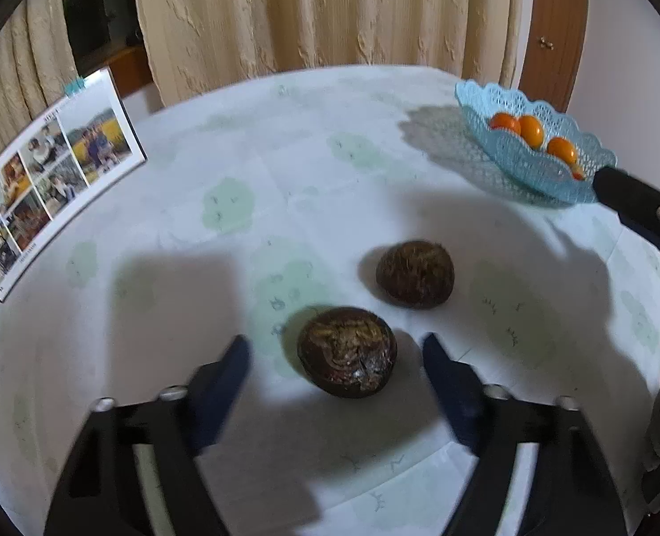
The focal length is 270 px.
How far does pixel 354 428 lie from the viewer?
0.10 meters

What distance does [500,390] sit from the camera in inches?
2.68

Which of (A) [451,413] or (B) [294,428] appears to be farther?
(B) [294,428]

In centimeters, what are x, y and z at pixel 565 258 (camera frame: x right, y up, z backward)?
(17.5, 0.7, -14.8)

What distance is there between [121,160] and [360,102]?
0.31m

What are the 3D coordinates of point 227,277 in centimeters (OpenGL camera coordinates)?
(-6.0, -0.6, -15.3)

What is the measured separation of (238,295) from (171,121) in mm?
323

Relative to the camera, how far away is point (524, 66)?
85.6 cm

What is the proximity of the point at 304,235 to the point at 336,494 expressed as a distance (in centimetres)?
14.4

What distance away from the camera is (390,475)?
0.09m

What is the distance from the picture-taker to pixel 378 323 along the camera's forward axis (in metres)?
0.11

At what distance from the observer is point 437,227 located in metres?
0.17

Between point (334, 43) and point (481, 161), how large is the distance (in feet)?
1.90

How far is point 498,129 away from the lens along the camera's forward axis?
0.15 metres

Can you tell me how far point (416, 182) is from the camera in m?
0.20

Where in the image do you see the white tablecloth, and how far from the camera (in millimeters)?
(294, 172), 211 millimeters

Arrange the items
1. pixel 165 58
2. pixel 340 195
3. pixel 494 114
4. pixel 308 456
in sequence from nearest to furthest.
pixel 308 456 → pixel 340 195 → pixel 494 114 → pixel 165 58

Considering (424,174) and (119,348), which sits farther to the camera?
(424,174)

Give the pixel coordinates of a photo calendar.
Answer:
(50, 172)
